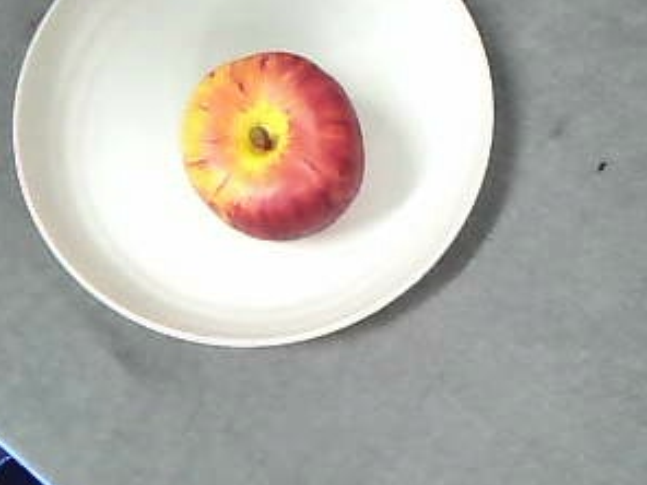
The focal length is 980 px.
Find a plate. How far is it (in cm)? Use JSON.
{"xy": [123, 46], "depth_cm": 43.5}
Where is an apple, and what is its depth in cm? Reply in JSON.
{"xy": [269, 143], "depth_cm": 37.2}
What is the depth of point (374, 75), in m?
0.431
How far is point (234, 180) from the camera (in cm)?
37.0
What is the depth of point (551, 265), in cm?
41.6
